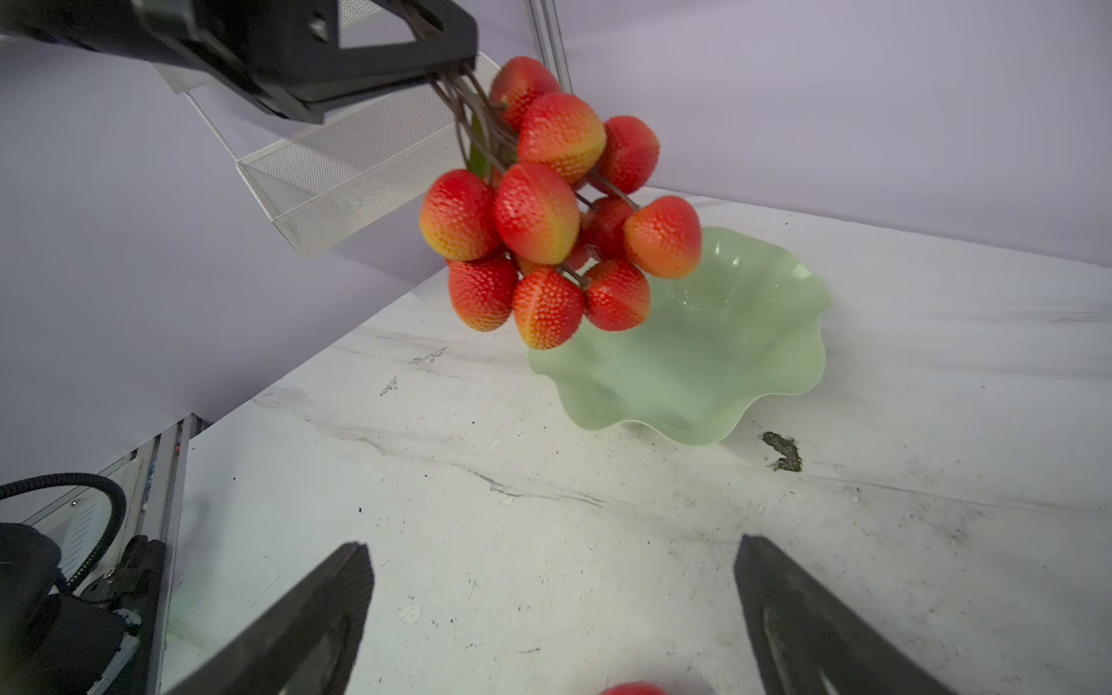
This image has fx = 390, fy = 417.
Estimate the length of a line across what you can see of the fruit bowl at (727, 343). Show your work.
Actual size: about 20.3 cm
Edge pixels: (585, 429), (809, 272)
Size in pixels = sqrt((809 - 585)^2 + (429 - 272)^2) = 274 px
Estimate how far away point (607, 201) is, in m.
0.196
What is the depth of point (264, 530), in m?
0.364
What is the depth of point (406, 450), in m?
0.380
